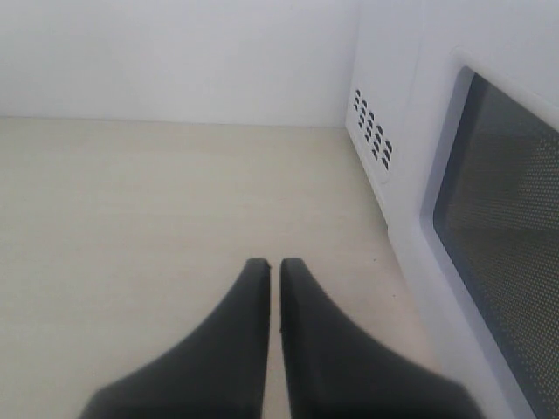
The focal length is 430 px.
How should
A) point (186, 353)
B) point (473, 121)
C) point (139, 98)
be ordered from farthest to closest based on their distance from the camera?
point (139, 98) > point (473, 121) > point (186, 353)

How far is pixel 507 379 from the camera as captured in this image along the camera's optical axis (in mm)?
238

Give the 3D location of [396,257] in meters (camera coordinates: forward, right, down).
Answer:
(0.401, 0.110, 0.062)

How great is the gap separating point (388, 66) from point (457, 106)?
153 millimetres

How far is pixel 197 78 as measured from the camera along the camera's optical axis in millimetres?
603

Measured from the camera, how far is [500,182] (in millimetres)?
248

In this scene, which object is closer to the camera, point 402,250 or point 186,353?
point 186,353

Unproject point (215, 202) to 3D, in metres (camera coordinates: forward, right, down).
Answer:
(0.479, -0.070, 0.014)

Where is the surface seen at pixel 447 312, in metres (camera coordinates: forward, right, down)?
(0.297, 0.116, 0.084)

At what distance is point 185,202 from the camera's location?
47.6 centimetres

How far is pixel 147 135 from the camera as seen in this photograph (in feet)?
2.009

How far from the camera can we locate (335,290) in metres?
0.373

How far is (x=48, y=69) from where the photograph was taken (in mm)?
597

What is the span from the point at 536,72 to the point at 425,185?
14.0 centimetres

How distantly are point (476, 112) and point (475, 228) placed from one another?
73 mm

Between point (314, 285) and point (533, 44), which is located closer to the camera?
point (314, 285)

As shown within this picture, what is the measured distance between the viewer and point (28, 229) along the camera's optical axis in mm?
422

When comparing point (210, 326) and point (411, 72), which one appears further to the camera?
point (411, 72)

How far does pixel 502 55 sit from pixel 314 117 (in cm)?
41.2

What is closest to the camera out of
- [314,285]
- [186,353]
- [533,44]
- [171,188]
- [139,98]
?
[186,353]

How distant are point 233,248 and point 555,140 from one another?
0.283m

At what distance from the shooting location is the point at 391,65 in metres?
0.412

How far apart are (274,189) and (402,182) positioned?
0.571 feet
